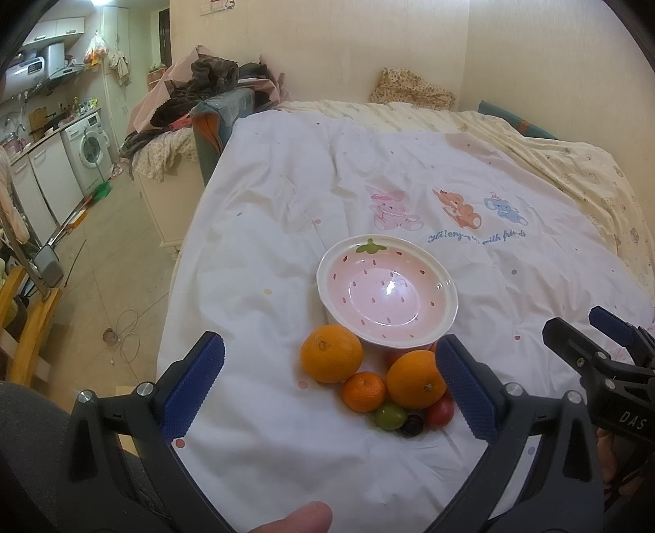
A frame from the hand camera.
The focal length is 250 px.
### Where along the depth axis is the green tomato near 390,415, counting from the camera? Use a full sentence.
The green tomato near 390,415 lies at roughly 8.2 inches from the camera.

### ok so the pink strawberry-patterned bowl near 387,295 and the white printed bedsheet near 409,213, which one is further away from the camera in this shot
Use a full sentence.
Ranking the pink strawberry-patterned bowl near 387,295 and the white printed bedsheet near 409,213 by depth, the farther comes out as the white printed bedsheet.

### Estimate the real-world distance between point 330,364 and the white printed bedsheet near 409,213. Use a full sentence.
From point 330,364 to the white printed bedsheet near 409,213 it is 14.4 inches.

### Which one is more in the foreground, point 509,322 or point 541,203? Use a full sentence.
Comparing how far point 509,322 and point 541,203 are from the camera, the nearer is point 509,322.

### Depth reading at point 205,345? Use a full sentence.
Looking through the camera, point 205,345 is about 3.5 inches away.

